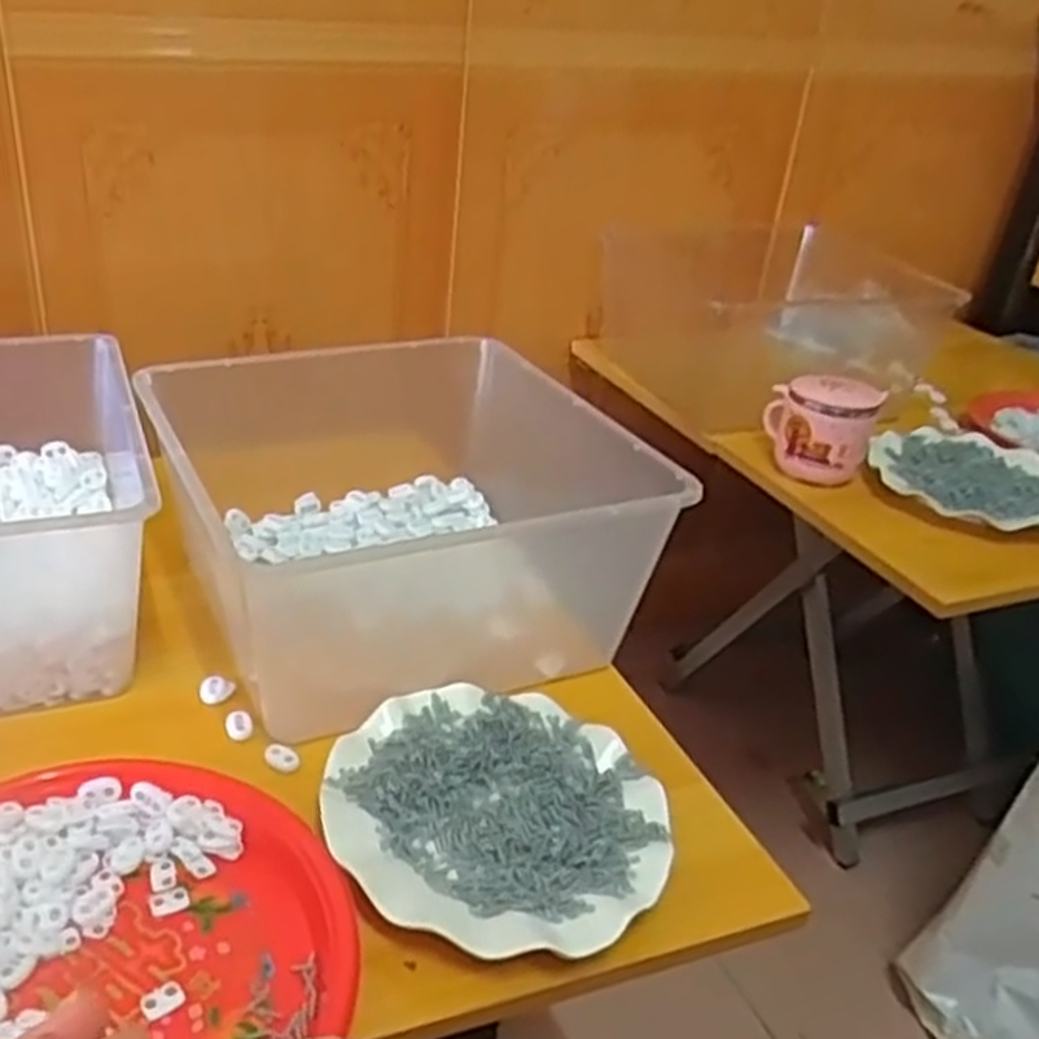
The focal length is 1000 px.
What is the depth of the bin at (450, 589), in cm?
70.0
